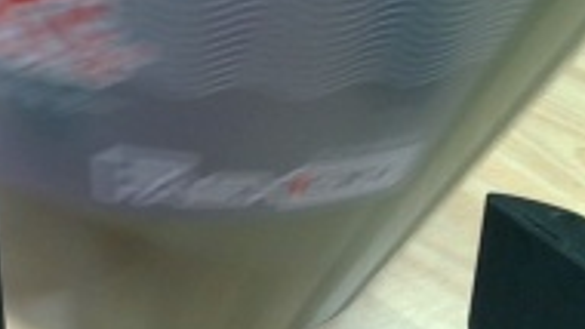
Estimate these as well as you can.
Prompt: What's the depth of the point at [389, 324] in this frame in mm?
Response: 183mm

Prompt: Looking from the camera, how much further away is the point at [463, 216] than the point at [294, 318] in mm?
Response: 54mm

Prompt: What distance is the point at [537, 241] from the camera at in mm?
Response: 90mm

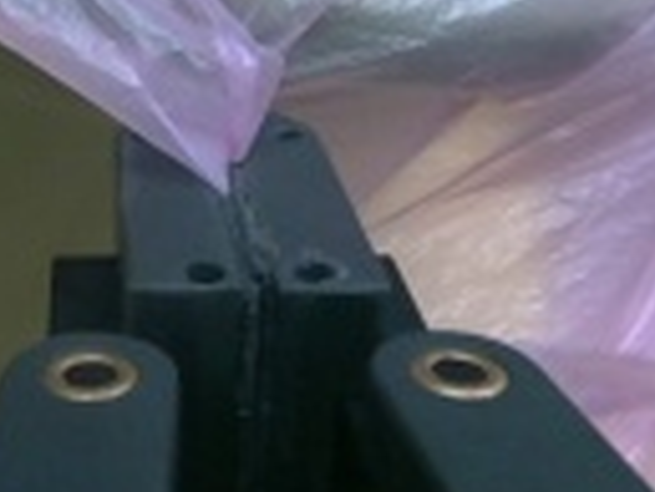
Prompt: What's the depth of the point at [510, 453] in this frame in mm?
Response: 67mm

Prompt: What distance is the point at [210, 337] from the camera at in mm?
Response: 80mm

